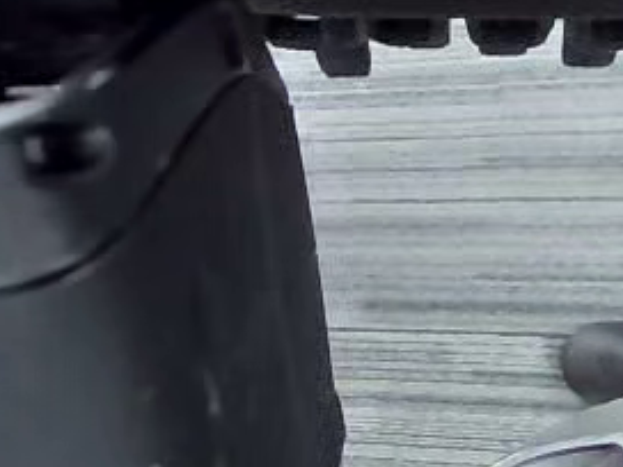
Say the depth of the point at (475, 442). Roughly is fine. 0.56 meters
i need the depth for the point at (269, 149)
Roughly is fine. 0.07 meters
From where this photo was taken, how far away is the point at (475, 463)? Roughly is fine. 0.56 meters
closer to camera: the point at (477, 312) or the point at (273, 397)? the point at (273, 397)
